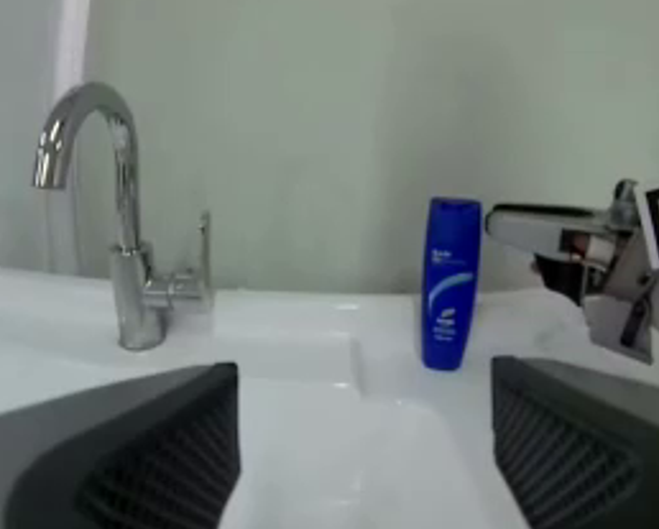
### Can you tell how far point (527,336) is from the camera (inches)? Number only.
17.1

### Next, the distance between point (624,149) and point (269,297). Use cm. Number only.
59.1

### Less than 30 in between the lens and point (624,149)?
yes

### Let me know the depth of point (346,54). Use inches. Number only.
19.1

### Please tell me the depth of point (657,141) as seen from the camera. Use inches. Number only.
19.5

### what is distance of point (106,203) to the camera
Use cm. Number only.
56.1

